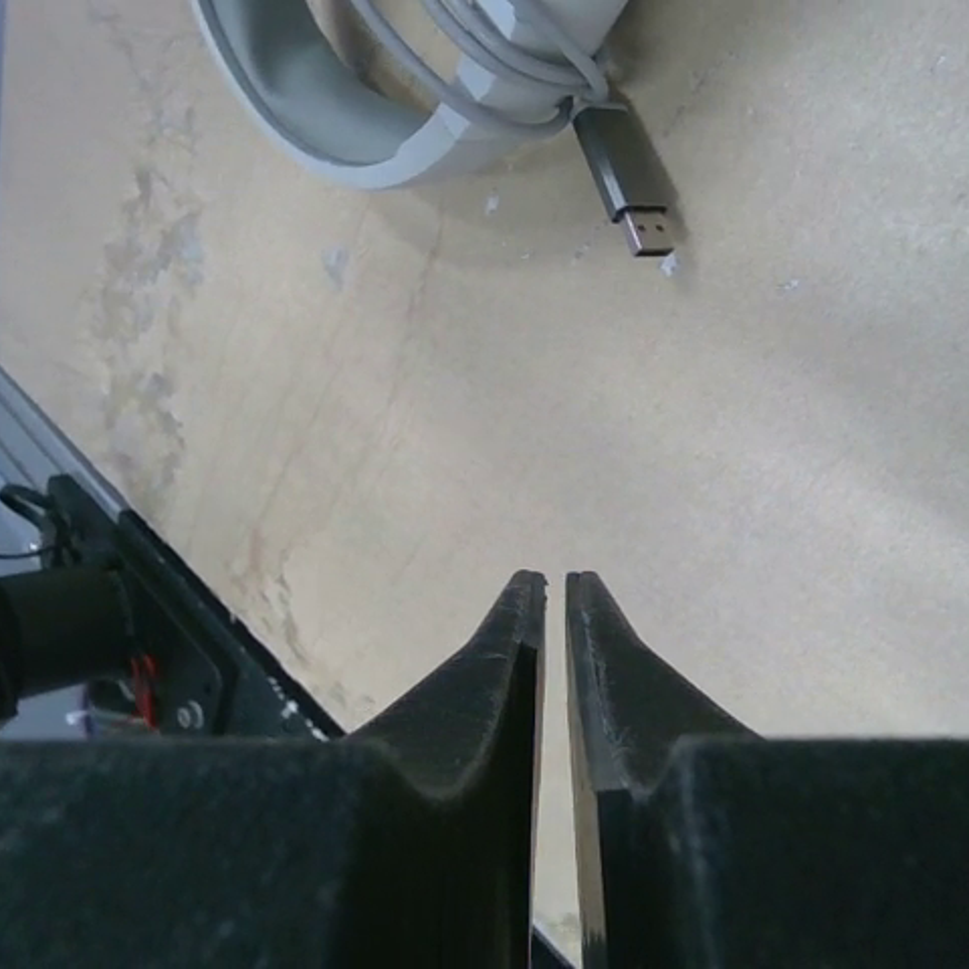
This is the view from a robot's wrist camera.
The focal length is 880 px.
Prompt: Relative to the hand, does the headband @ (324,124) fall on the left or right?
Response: Left

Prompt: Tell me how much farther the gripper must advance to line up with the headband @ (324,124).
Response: Approximately 18 centimeters

